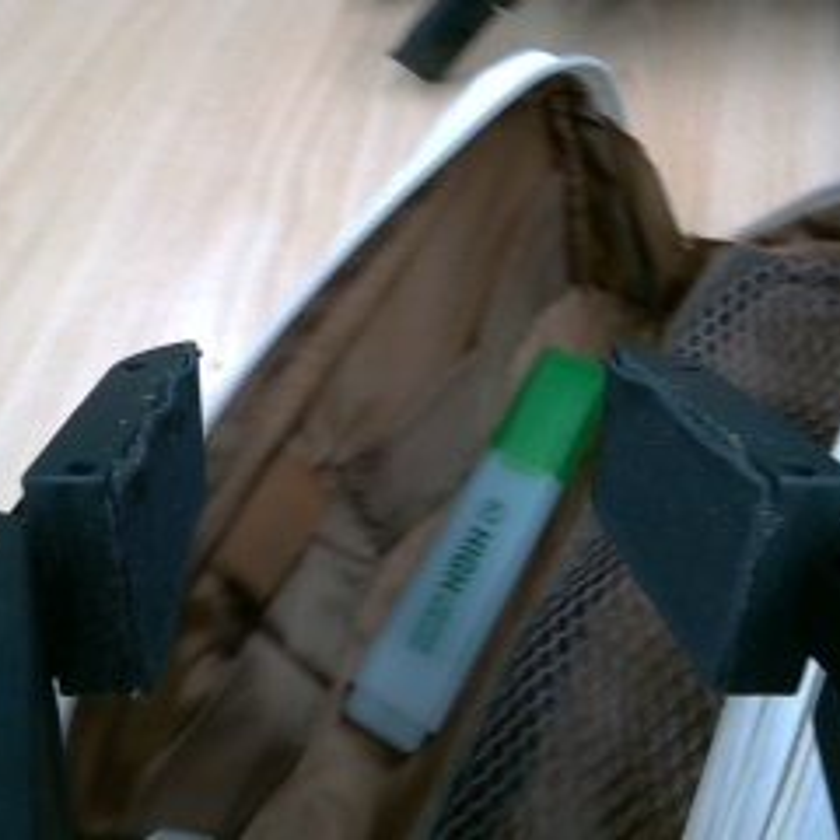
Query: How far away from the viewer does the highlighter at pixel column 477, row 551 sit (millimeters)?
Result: The depth of the highlighter at pixel column 477, row 551 is 198 mm.
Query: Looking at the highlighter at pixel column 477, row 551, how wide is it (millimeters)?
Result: A gripper closing on the highlighter at pixel column 477, row 551 needs an opening of about 23 mm.
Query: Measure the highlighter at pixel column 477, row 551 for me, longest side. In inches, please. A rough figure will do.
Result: The length of the highlighter at pixel column 477, row 551 is about 5 in.
